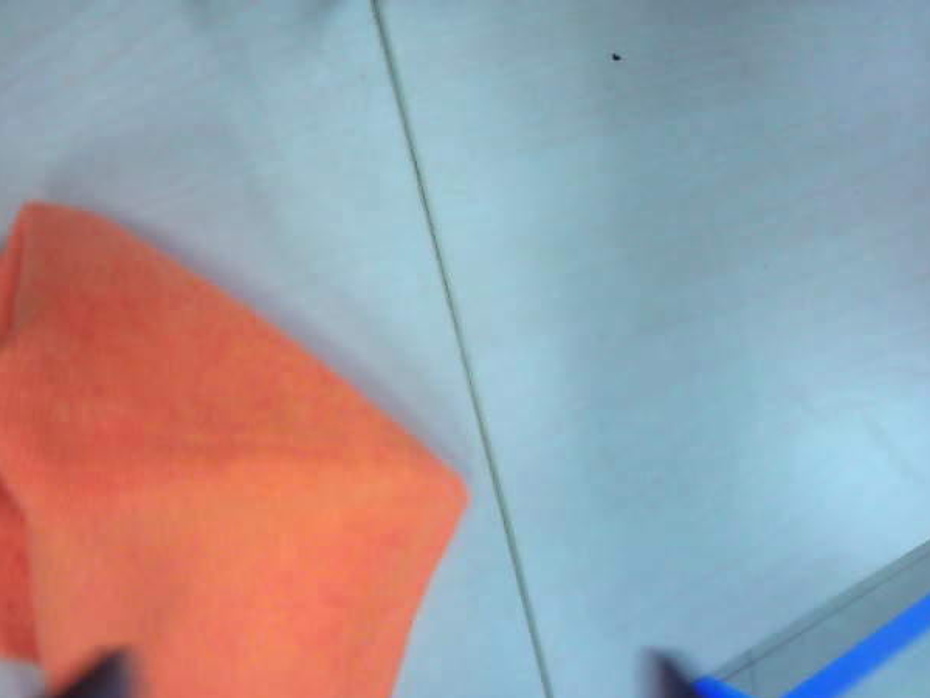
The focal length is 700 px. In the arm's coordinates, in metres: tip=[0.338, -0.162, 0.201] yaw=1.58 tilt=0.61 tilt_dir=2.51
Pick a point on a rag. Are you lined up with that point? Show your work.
Rag: at (180, 514)
Where the gripper would land if lowered straight down: (250, 470)
Offset right in the image: about -0.022 m
Offset up in the image: about -0.014 m
Image right, in the arm's axes = (cos(yaw), sin(yaw)) = (cos(1.58), sin(1.58)) = (-0.009, 1.000)
Image up, in the arm's axes = (-sin(yaw), cos(yaw)) = (-1.000, -0.009)
Move = offset right * image right + offset up * image up = -0.022 * (-0.009, 1.000) + (-0.014) * (-1.000, -0.009) = (0.014, -0.022) m
Goal = tip + move = (0.338, -0.162) + (0.014, -0.022) = (0.352, -0.184) m
Length of the move = sqrt(0.014^2 + (-0.022)^2) = 0.026 m
Lined up (within 0.02 m)? 0.026 >= 0.02, so no
